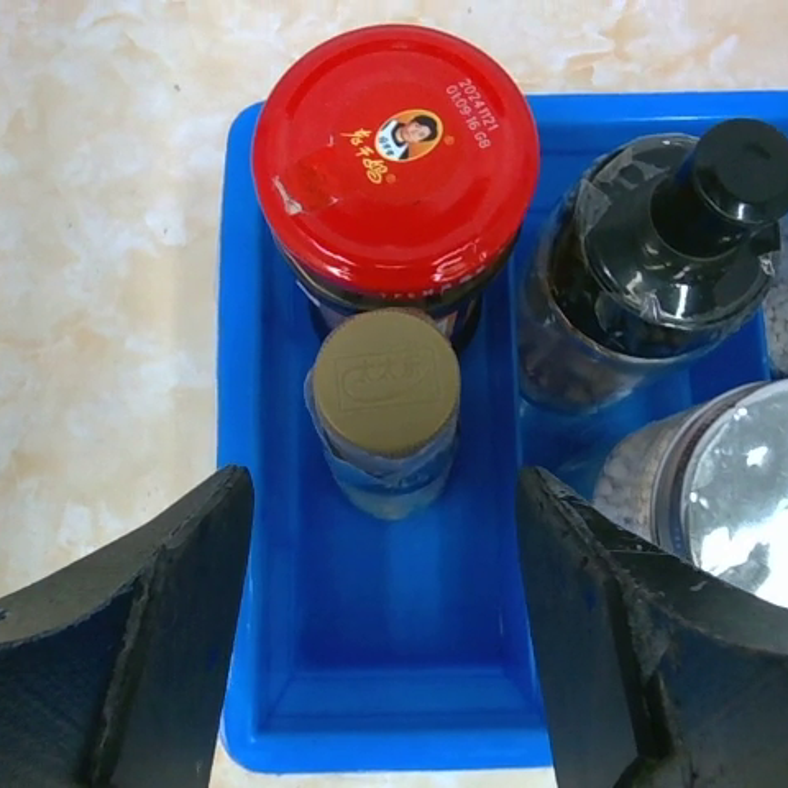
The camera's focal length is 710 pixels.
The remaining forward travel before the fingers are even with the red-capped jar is 5.7 centimetres.
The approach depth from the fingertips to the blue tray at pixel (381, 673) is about 1.1 centimetres.
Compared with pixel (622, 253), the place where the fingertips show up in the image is lower.
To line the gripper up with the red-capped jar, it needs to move 0.3 centimetres to the right.
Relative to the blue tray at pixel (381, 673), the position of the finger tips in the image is higher.
